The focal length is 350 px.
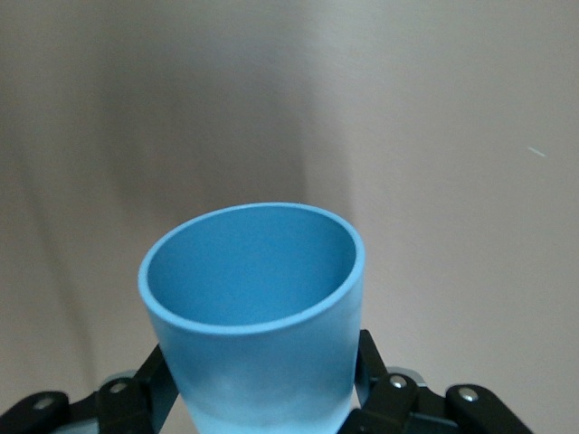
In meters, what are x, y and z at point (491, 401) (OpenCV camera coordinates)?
(0.057, 0.052, 0.098)

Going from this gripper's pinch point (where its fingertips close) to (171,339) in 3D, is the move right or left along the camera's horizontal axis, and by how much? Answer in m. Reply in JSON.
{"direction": "left", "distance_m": 0.026}

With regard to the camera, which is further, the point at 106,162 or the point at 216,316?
the point at 106,162

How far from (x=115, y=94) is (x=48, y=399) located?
0.149 m

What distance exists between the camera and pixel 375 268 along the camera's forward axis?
7.88 inches

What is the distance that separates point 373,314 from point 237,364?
0.120 meters

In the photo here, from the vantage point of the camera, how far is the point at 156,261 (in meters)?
0.128

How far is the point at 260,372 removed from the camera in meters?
0.102

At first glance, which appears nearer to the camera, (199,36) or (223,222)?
(223,222)

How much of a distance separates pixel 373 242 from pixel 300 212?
0.068m

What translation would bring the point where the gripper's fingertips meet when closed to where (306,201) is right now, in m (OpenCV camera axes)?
(0.019, -0.069, 0.032)

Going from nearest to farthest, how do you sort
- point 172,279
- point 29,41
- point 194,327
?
point 194,327
point 172,279
point 29,41

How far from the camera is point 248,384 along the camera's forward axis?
0.105 m

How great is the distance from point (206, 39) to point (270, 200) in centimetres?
9.3

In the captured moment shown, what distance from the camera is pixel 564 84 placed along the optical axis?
190mm

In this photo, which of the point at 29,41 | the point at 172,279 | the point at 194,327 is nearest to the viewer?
the point at 194,327

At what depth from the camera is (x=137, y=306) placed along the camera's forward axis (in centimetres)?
19.9

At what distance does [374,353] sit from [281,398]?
4.3cm

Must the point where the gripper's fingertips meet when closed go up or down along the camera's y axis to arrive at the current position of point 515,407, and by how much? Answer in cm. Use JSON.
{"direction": "down", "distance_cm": 5.2}

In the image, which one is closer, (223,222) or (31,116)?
(223,222)

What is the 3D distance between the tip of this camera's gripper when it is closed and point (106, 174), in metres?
0.127

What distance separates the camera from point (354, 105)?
19.0cm

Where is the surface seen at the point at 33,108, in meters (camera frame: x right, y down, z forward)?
(-0.140, -0.060, 0.188)

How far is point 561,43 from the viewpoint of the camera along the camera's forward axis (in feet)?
0.616

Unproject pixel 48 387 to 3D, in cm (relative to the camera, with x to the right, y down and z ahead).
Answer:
(-14.0, 9.8, 20.0)

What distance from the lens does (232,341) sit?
97 millimetres

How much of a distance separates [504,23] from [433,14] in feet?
0.127
